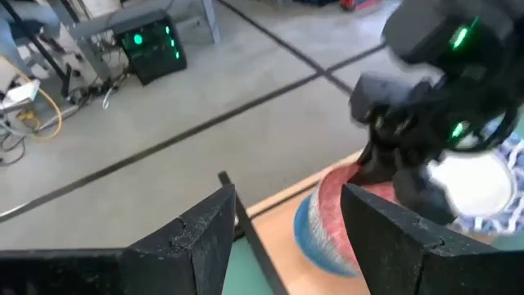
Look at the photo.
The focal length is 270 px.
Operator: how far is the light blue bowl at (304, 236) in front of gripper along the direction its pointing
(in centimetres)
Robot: 17.3
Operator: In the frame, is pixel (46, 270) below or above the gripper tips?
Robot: below
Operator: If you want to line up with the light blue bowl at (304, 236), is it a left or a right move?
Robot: right
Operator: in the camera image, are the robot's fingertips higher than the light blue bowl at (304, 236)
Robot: yes
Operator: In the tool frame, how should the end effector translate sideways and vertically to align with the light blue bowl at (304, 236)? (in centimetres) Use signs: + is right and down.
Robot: (3.8, 15.4)
